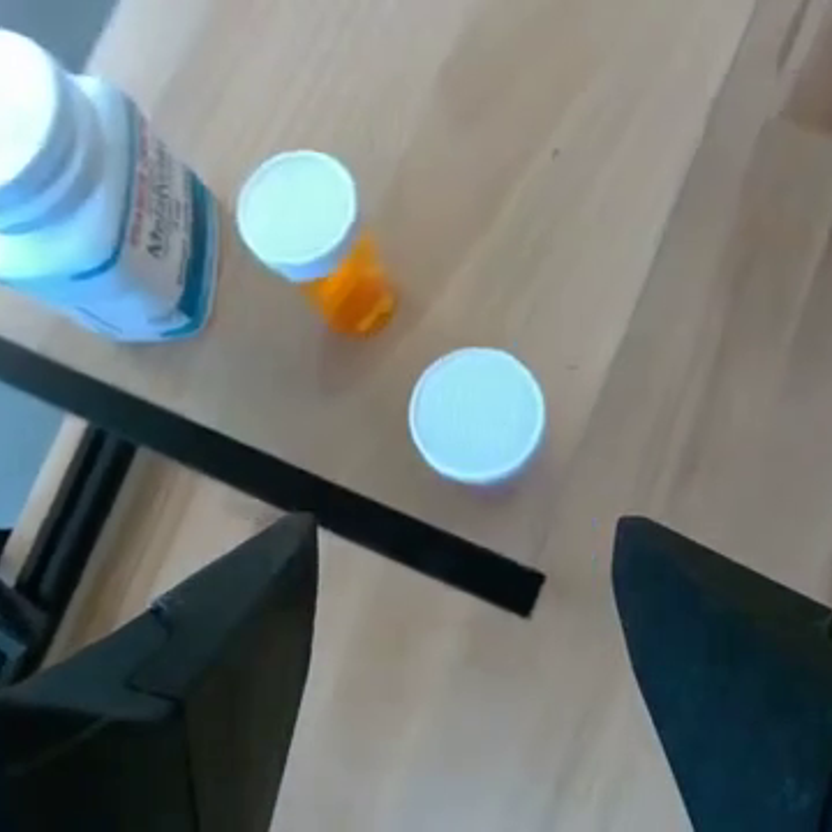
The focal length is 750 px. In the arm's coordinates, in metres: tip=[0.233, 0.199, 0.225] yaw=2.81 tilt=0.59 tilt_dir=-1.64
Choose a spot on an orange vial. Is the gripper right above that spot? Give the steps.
Orange vial: pixel (301, 232)
Where the gripper would land: (505, 565)
Offset right in the image: about -0.039 m
Offset up in the image: about 0.068 m
Image right, in the arm's axes = (cos(yaw), sin(yaw)) = (cos(2.81), sin(2.81)) = (-0.946, 0.326)
Image up, in the arm's axes = (-sin(yaw), cos(yaw)) = (-0.326, -0.946)
Move = offset right * image right + offset up * image up = -0.039 * (-0.946, 0.326) + 0.068 * (-0.326, -0.946) = (0.015, -0.077) m
Target = tip + move = (0.233, 0.199) + (0.015, -0.077) = (0.248, 0.122) m
Distance to move = sqrt(0.015^2 + (-0.077)^2) = 0.078 m
Lined up (within 0.02 m)? 0.078 >= 0.02, so no
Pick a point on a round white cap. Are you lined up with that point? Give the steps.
Round white cap: pixel (477, 414)
Where the gripper would land: (505, 565)
Offset right in the image: about -0.003 m
Offset up in the image: about 0.027 m
Image right, in the arm's axes = (cos(yaw), sin(yaw)) = (cos(2.81), sin(2.81)) = (-0.946, 0.326)
Image up, in the arm's axes = (-sin(yaw), cos(yaw)) = (-0.326, -0.946)
Move = offset right * image right + offset up * image up = -0.003 * (-0.946, 0.326) + 0.027 * (-0.326, -0.946) = (-0.006, -0.027) m
Target = tip + move = (0.233, 0.199) + (-0.006, -0.027) = (0.227, 0.172) m
Distance to move = sqrt((-0.006)^2 + (-0.027)^2) = 0.028 m
Lined up (within 0.02 m)? 0.028 >= 0.02, so no
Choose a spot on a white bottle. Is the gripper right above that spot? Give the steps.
White bottle: pixel (24, 149)
Where the gripper would land: (505, 565)
Offset right in the image: about -0.089 m
Offset up in the image: about 0.079 m
Image right, in the arm's axes = (cos(yaw), sin(yaw)) = (cos(2.81), sin(2.81)) = (-0.946, 0.326)
Image up, in the arm's axes = (-sin(yaw), cos(yaw)) = (-0.326, -0.946)
Move = offset right * image right + offset up * image up = -0.089 * (-0.946, 0.326) + 0.079 * (-0.326, -0.946) = (0.058, -0.104) m
Target = tip + move = (0.233, 0.199) + (0.058, -0.104) = (0.291, 0.095) m
Distance to move = sqrt(0.058^2 + (-0.104)^2) = 0.119 m
Lined up (within 0.02 m)? 0.119 >= 0.02, so no
